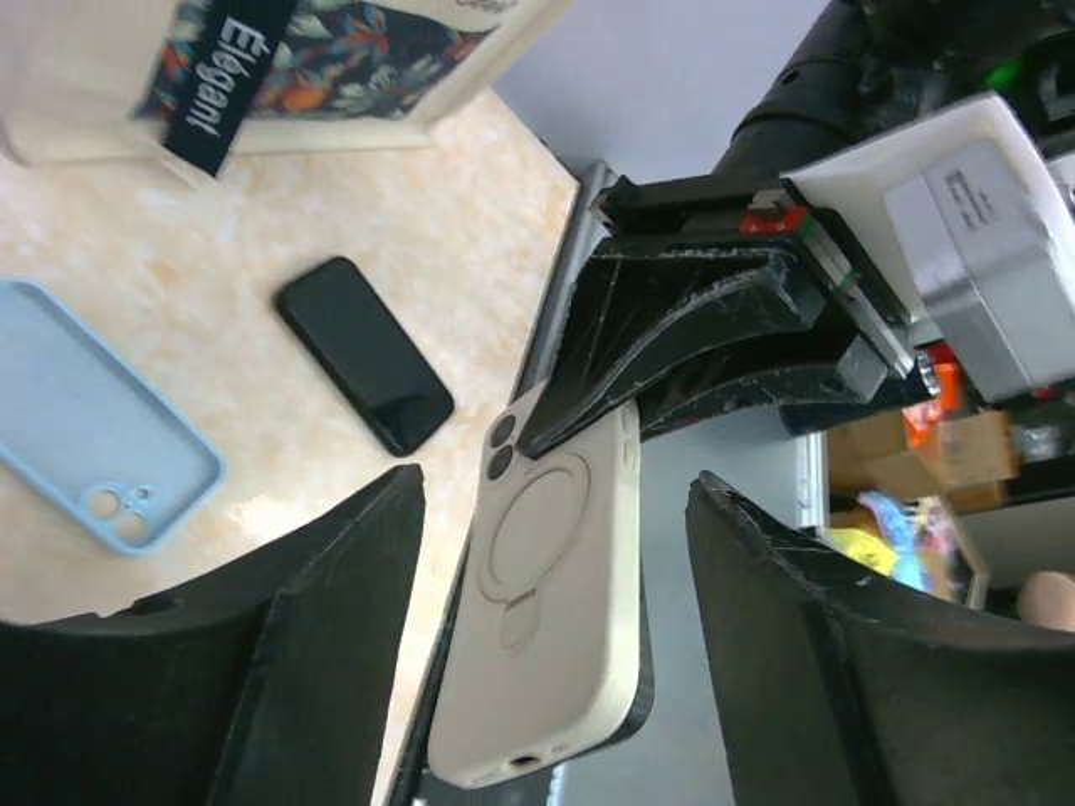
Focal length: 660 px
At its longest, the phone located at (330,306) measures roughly 6 in.
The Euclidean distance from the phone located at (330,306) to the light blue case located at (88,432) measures 7 in.
